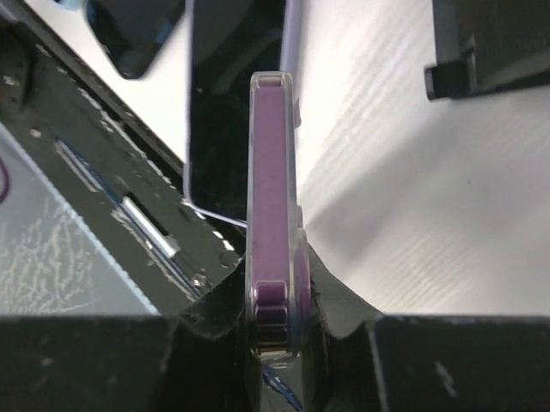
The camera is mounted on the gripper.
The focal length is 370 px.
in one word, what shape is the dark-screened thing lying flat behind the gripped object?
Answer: rectangular
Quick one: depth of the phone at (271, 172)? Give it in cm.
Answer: 8.4
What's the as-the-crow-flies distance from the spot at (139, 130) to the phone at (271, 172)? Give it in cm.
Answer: 25.0
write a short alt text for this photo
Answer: a dark gripper holds a purple phone-like object in a clear cover on its edge, above a white surface with other dark-screened devices.
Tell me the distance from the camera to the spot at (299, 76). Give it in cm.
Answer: 21.5
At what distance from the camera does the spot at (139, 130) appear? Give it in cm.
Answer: 30.3
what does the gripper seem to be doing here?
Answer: it seems to be picking up or moving a slim purple object that looks like a phone in a clear case.
